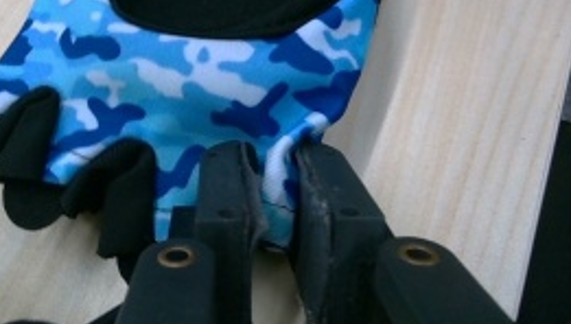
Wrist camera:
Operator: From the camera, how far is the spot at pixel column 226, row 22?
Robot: Close to 3.8 inches.
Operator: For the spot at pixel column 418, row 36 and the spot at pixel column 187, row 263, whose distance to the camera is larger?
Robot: Probably the spot at pixel column 418, row 36.
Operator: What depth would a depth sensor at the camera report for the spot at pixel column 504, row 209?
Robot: It's 4.6 inches away.
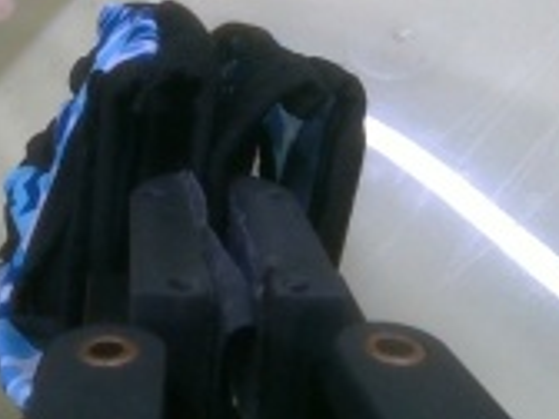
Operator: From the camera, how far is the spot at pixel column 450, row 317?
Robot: Close to 6.8 inches.
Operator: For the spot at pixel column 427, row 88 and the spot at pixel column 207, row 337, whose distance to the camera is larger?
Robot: Probably the spot at pixel column 427, row 88.
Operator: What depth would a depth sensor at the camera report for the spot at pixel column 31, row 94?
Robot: It's 8.7 inches away.
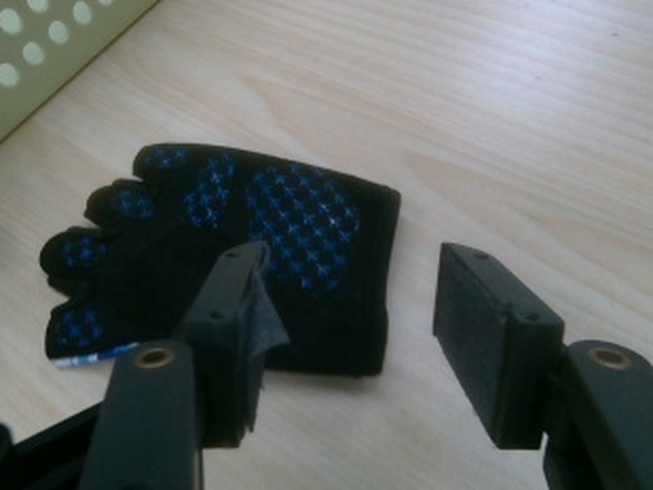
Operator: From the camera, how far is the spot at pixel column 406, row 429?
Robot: Close to 5.5 inches.
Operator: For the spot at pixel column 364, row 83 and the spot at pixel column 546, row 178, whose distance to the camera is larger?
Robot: Probably the spot at pixel column 364, row 83.
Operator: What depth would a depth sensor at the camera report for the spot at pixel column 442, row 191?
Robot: It's 7.0 inches away.
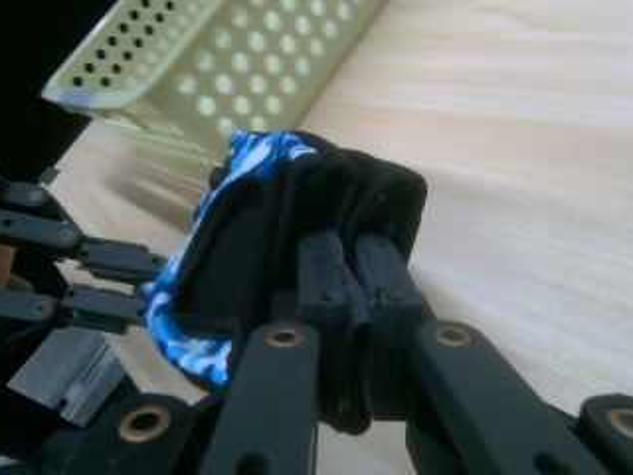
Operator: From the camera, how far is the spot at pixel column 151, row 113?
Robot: Close to 8.6 inches.
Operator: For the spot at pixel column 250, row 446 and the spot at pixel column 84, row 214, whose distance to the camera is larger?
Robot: Probably the spot at pixel column 84, row 214.
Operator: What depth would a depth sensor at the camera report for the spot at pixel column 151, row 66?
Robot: It's 14.8 inches away.
